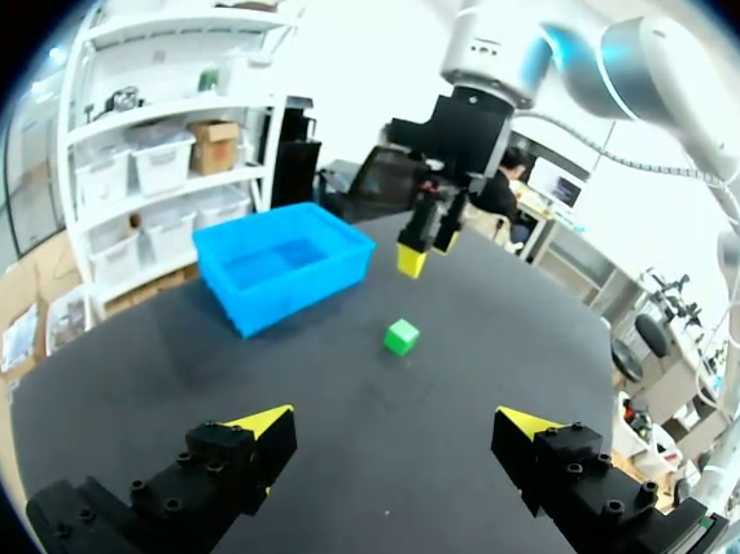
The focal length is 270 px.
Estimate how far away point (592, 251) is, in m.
2.229
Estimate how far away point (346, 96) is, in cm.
175.3
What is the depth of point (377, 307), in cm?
40.8
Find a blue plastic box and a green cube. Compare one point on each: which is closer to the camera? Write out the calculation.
Blue plastic box: at (268, 264), depth: about 39.8 cm
Green cube: at (401, 337), depth: about 33.6 cm
Depths: 33.6 < 39.8
Answer: green cube
